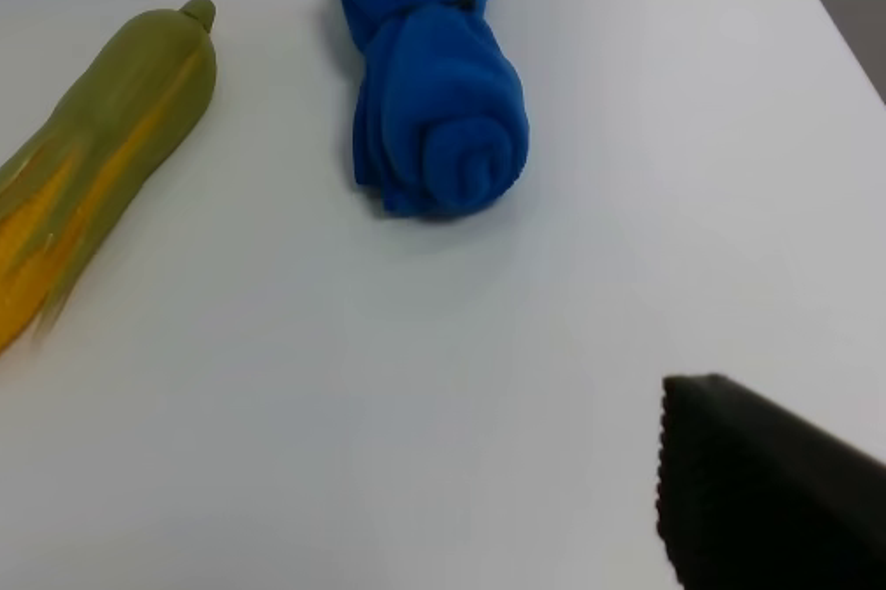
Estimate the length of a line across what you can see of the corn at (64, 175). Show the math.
Real size ≈ 4.6 cm
Opposite edges: (27, 142), (116, 222)
Size in the image = √((116 − 27)² + (222 − 142)²) = 120 px
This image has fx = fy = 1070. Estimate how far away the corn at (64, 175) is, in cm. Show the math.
Depth = focal length × real size / size in the image = 1070 × 4.6 / 120 = 41.0 cm
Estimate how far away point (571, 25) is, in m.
0.481
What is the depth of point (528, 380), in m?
0.377
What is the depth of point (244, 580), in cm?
34.5
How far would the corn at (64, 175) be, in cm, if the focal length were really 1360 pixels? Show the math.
Depth = focal length × real size / size in the image = 1360 × 4.6 / 120 = 52.1 cm
